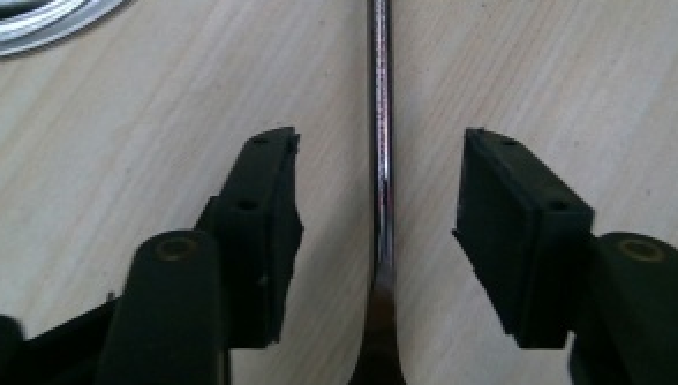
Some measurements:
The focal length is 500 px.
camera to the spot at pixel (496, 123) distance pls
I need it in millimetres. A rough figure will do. 143 mm.
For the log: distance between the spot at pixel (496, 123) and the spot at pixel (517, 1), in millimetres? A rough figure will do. 38 mm.
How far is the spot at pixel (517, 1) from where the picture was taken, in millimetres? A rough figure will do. 145 mm.
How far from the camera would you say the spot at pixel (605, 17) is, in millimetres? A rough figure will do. 145 mm.
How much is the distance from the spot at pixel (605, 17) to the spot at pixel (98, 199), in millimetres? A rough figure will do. 157 mm.
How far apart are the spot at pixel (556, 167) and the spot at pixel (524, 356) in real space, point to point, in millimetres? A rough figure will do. 54 mm.
